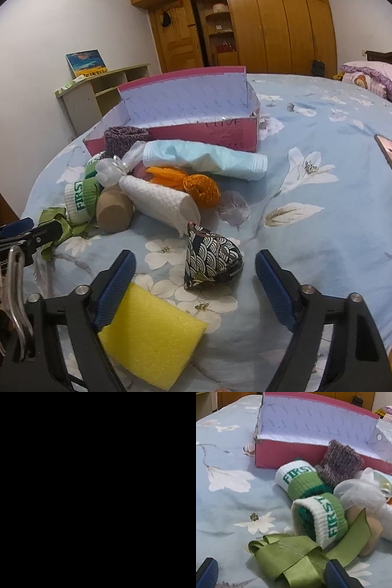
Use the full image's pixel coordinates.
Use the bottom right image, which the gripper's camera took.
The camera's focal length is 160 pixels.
farther from camera (the spot at pixel [205, 456] vs the green ribbon at [293, 561]): spot at pixel [205, 456]
estimated depth of the spot at pixel [267, 403] (centimeters): 31
the green ribbon at [293, 561] to the spot at pixel [355, 424] straight line (centimeters): 36
measured distance the spot at pixel [267, 403] to the spot at pixel [201, 489] (centimeters): 24
the spot at pixel [376, 508] depth (from camera) (centimeters): 15
